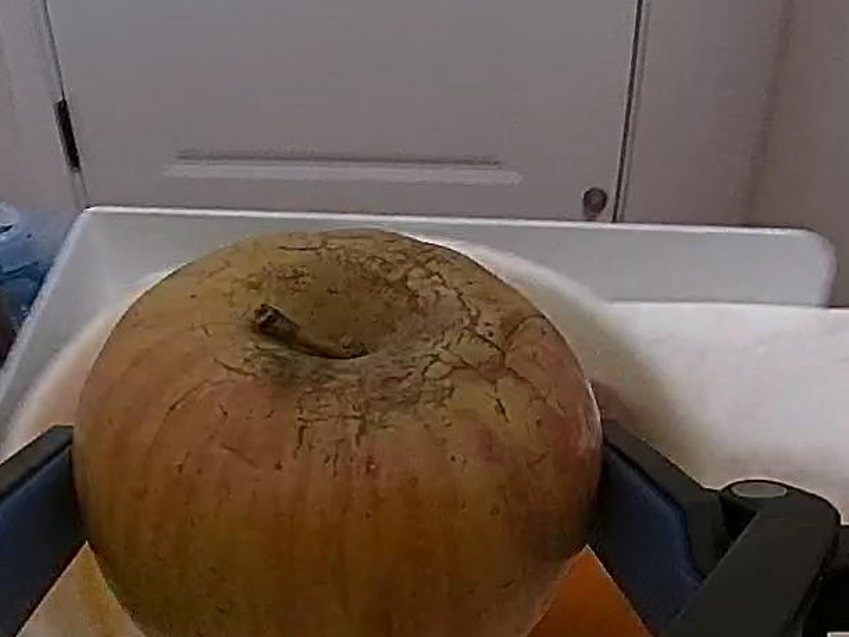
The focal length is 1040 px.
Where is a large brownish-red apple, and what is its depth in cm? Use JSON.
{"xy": [331, 444], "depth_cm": 10.9}
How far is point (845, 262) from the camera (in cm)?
100.5
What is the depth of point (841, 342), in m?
0.345
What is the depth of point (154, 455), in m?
0.114
